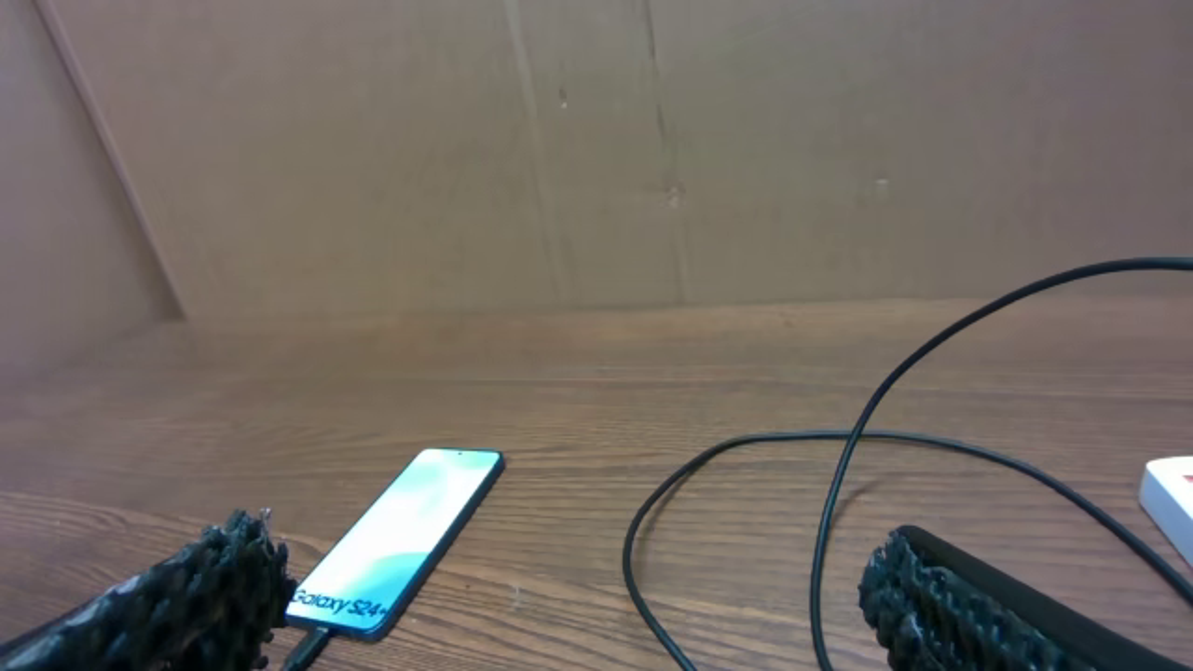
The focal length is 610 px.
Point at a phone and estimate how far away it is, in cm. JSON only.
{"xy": [358, 589], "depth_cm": 34.7}
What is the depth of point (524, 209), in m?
0.675
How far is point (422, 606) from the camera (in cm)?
34.0
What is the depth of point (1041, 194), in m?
0.496
